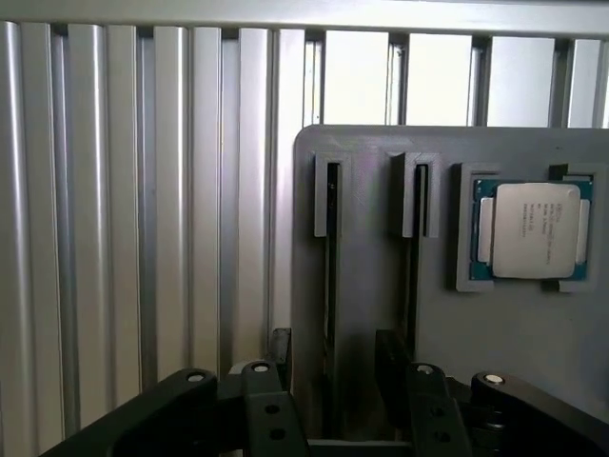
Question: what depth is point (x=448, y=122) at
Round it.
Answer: 18 cm

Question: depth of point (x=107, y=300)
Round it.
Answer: 19 cm

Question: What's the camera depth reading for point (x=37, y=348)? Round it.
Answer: 19 cm

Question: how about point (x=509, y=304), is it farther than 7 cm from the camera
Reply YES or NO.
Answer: YES

